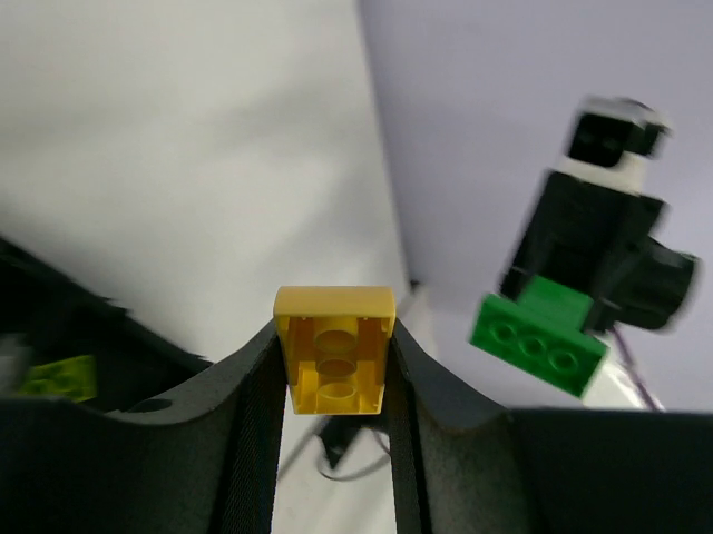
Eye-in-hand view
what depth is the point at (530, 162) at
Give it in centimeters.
64.7 centimeters

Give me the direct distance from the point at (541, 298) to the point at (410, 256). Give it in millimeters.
498 millimeters

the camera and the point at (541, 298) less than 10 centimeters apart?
no

